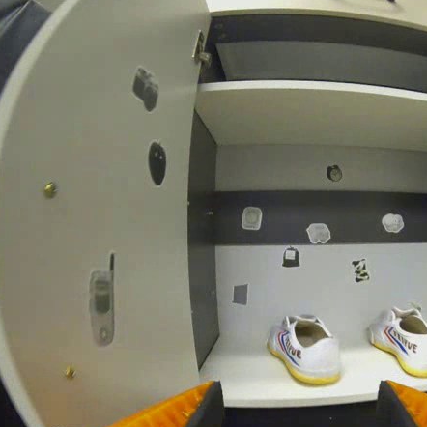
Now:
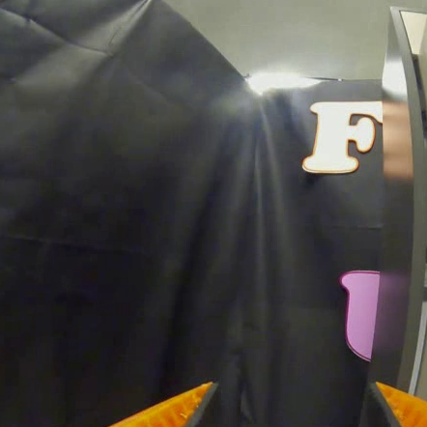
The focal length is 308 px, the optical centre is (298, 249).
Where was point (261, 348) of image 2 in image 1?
hidden
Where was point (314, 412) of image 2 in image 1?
hidden
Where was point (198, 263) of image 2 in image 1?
hidden
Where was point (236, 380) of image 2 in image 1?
hidden
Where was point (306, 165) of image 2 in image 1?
hidden
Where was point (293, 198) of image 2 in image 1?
hidden
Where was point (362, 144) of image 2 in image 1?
hidden
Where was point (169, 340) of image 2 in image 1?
hidden
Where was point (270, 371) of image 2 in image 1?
hidden
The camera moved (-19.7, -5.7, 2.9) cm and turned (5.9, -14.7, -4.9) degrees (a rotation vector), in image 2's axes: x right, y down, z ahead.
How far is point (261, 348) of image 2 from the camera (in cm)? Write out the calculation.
In image 1: hidden, so can't triangulate
Depth: about 89.6 cm
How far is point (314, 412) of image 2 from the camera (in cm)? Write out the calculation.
In image 1: hidden, so can't triangulate
Depth: about 85.9 cm
